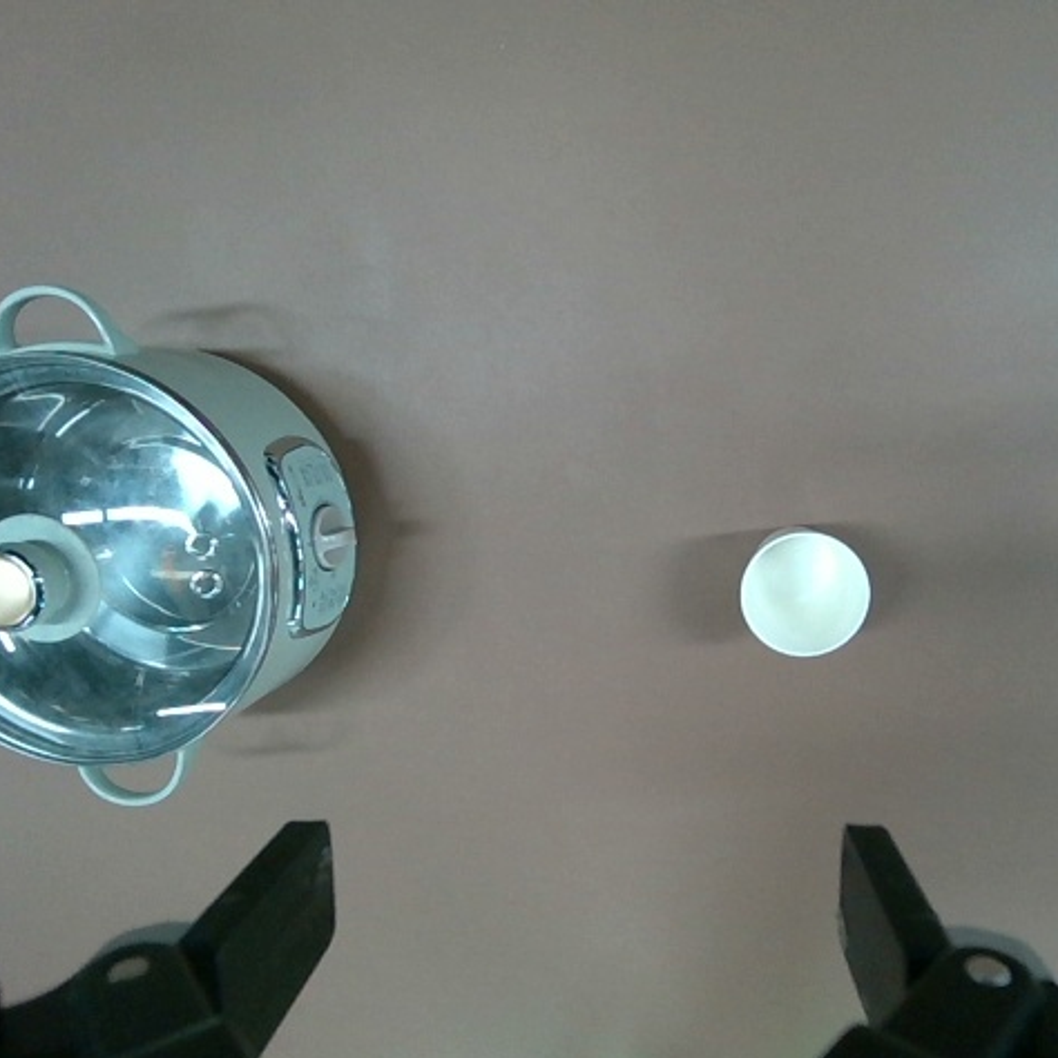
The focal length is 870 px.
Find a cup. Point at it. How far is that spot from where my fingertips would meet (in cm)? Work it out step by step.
Where the fingertips would meet: pixel (586, 872), depth ≈ 16.4 cm
Cup: pixel (804, 592), depth ≈ 54.2 cm
Ahead = object depth − fingertip depth = 54.2 − 16.4 = 37.8 cm
Right of the fingertips ≈ 11.3 cm
Down from the fingertips ≈ -3.3 cm
Straight-line distance = √(ahead² + right² + down²) = √(37.8² + 11.3² + (-3.3)²) = 39.6 cm
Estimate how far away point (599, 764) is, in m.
0.637
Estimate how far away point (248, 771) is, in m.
0.654
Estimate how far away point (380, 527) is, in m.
0.614
